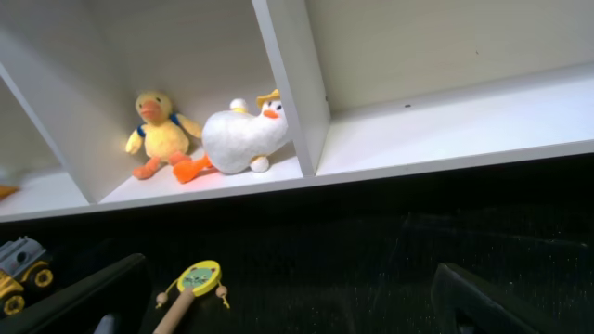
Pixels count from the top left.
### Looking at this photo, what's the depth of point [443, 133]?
About 0.285 m

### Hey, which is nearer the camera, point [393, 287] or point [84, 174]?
Point [393, 287]

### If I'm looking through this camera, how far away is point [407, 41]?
About 0.344 m

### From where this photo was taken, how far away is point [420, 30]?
About 0.336 m

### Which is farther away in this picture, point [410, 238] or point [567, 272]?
Point [410, 238]

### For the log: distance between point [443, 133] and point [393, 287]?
About 0.148 m

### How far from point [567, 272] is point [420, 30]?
About 0.266 m

